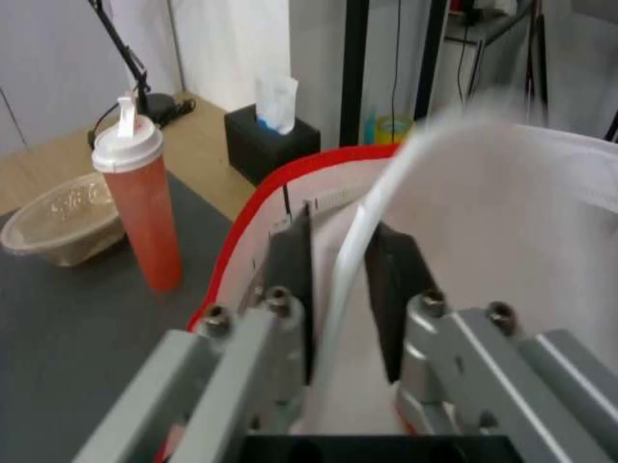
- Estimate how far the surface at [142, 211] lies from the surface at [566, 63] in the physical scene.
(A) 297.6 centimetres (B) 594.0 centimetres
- A
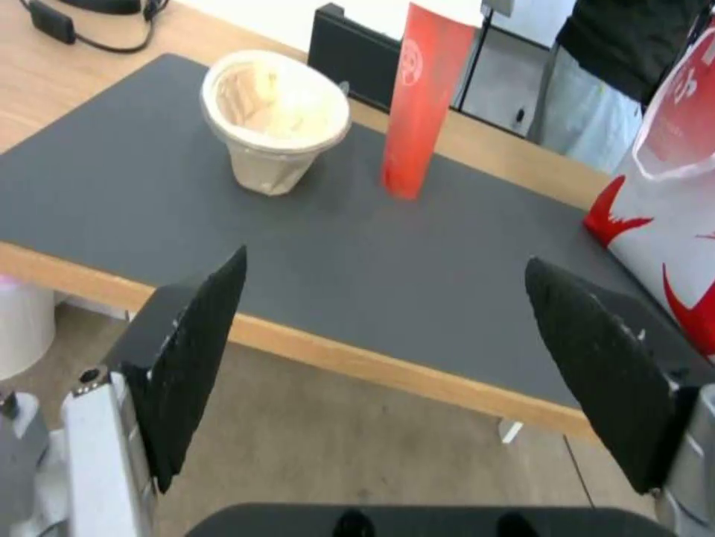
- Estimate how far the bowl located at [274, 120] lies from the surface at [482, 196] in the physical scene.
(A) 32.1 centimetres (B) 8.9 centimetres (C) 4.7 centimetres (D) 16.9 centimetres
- A
